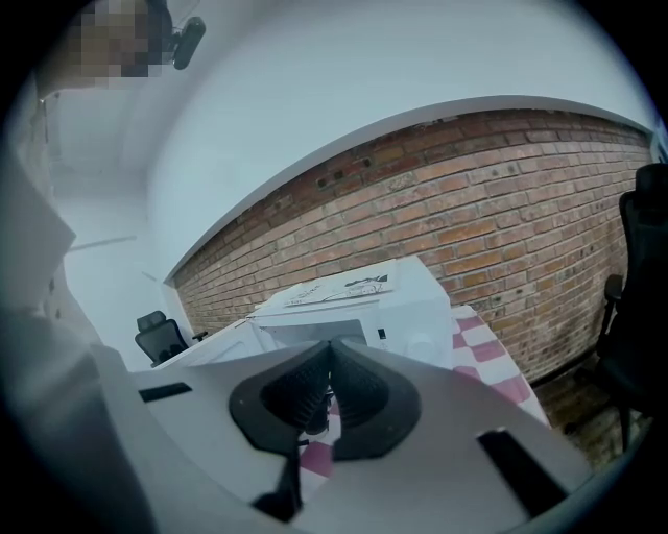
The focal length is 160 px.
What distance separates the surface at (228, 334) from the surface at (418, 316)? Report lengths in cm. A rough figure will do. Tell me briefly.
The surface at (228, 334) and the surface at (418, 316) are 40 cm apart.
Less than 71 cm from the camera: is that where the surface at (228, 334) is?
yes
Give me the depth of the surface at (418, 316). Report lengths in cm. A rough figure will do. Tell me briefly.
The estimated depth of the surface at (418, 316) from the camera is 20 cm.
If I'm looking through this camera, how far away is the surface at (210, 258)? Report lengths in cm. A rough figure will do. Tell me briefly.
The estimated depth of the surface at (210, 258) from the camera is 102 cm.
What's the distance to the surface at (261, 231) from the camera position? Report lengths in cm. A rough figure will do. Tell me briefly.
Along the camera's viewing axis, the surface at (261, 231) is 78 cm out.
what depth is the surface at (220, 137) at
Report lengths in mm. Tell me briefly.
The surface at (220, 137) sits 578 mm from the camera.
